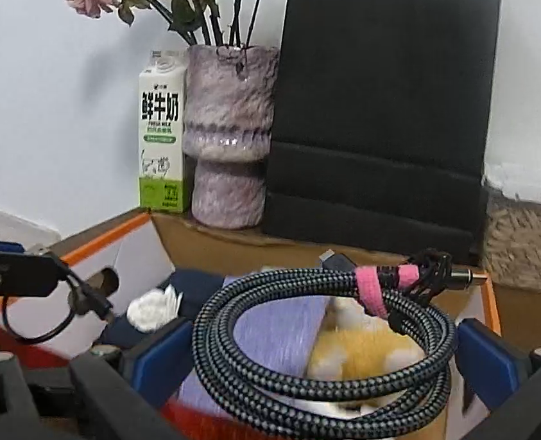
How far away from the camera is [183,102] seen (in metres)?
0.650

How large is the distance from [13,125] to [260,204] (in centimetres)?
71.2

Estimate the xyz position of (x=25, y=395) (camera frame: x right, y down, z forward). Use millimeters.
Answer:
(-44, 31, 73)

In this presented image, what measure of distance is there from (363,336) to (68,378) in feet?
0.811

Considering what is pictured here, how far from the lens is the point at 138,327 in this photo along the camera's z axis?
35.2cm

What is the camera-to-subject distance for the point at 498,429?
2.44 inches

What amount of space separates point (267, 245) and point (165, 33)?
481 millimetres

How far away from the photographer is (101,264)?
402mm

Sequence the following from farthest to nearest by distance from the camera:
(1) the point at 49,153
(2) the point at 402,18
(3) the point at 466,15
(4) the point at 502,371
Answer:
1. (1) the point at 49,153
2. (2) the point at 402,18
3. (3) the point at 466,15
4. (4) the point at 502,371

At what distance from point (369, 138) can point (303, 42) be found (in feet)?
0.454

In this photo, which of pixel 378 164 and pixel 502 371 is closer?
pixel 502 371

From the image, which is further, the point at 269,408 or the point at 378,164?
the point at 378,164

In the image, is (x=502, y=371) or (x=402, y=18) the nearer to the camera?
(x=502, y=371)

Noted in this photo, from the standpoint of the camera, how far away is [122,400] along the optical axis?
7.5 cm

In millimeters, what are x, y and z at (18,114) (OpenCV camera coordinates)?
(-587, -237, 973)

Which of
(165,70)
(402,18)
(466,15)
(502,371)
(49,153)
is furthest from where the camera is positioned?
(49,153)

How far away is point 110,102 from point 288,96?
431mm

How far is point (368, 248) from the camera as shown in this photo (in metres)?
0.553

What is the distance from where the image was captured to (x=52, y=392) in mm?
82

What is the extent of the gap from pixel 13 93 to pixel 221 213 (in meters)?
0.685

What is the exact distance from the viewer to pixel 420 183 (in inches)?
19.93

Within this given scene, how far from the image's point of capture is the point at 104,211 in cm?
91.7

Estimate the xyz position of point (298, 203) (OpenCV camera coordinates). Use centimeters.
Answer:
(3.4, -2.0, 58.1)
